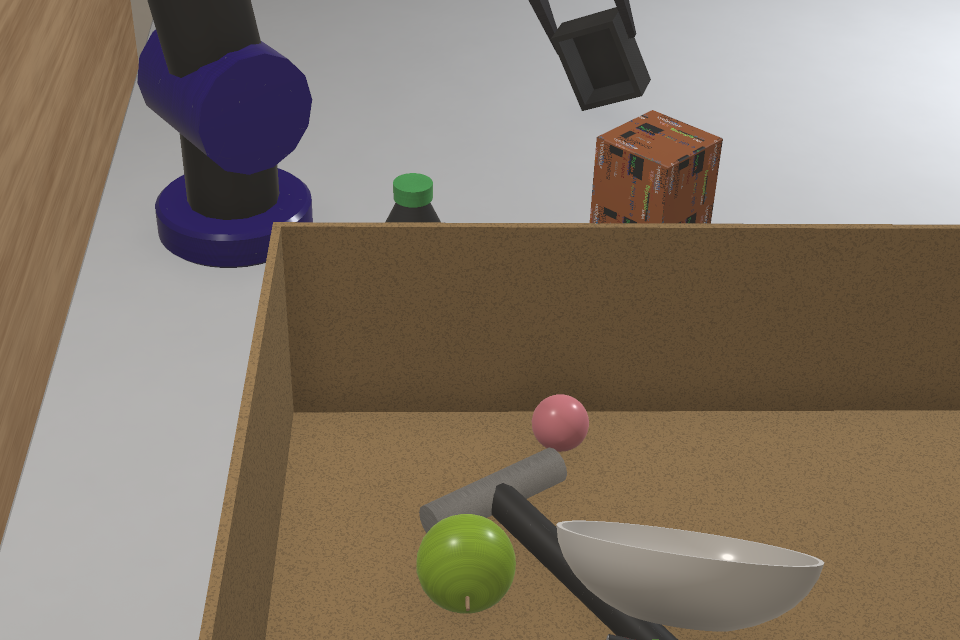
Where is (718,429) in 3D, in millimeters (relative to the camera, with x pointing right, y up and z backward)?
(184, -85, -1028)

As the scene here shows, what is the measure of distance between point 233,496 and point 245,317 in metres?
0.451

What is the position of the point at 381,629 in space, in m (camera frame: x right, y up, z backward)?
(-0.063, -0.198, -0.852)

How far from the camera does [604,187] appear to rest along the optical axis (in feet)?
3.407

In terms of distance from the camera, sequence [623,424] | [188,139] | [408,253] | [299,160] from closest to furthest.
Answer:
[408,253] < [623,424] < [188,139] < [299,160]

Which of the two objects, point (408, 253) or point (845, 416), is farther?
point (845, 416)

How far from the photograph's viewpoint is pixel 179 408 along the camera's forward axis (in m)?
1.037

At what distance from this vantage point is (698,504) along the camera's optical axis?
0.957 m

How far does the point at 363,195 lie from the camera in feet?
4.334

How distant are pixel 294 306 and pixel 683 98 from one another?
27.81 inches

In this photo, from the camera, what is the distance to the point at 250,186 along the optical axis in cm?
119.5

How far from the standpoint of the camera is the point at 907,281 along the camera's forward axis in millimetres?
983

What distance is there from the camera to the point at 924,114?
1.507 meters

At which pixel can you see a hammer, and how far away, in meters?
(534, 529), 0.897 meters

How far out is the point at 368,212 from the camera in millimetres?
1294

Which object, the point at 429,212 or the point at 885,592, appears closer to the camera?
the point at 885,592

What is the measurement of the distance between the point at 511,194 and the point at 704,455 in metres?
0.423

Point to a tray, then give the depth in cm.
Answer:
[601, 59], 146.6 cm

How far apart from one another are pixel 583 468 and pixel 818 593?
0.632ft
